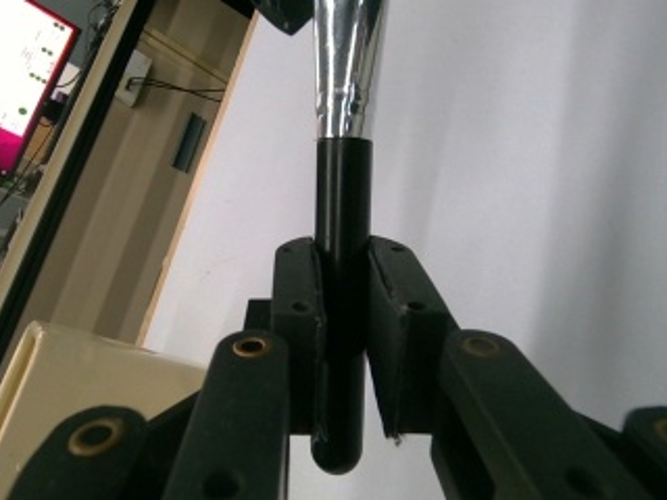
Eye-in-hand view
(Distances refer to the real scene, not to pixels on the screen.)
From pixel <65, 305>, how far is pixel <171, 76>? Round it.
84 centimeters.

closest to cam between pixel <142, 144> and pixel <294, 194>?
Pixel <294, 194>.

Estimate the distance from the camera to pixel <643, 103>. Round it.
14 centimeters.

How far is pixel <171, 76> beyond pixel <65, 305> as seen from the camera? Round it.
24 centimeters.

